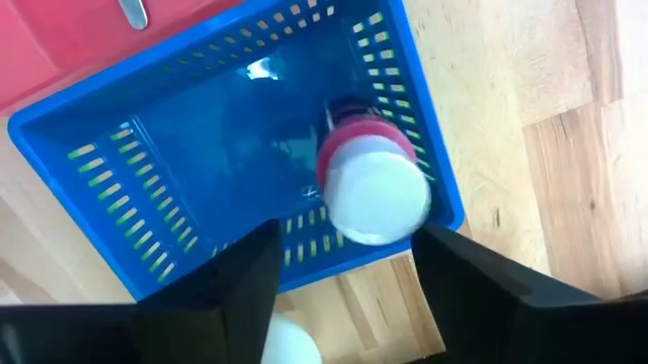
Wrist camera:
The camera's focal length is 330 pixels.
Distance from the fingertips to the blue basket located at (91, 152): 5.0 inches.
In the wrist camera view, aligning the jaws with the pink paint bottle located at (370, 182) takes a move of 0.1 inches right and 1.0 inches up.
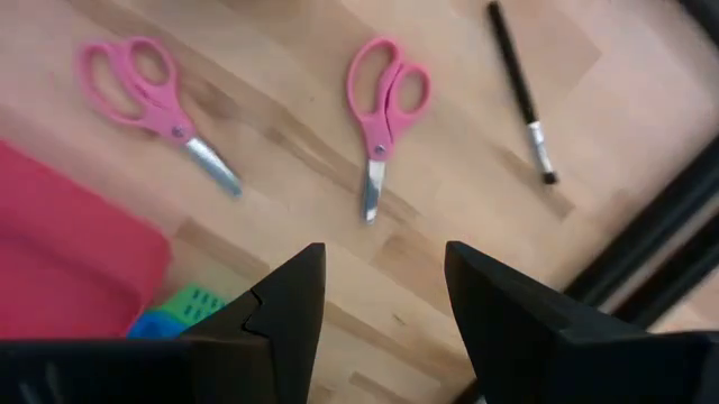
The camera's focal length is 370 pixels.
Distance from the fingertips to the thin dark brush located at (519, 83): 7.7 inches.
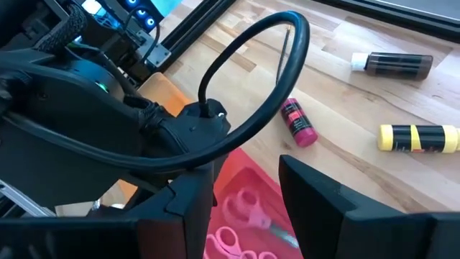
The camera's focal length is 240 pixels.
Distance from the fingertips to the pink bottle located at (298, 124): 10.1 inches.
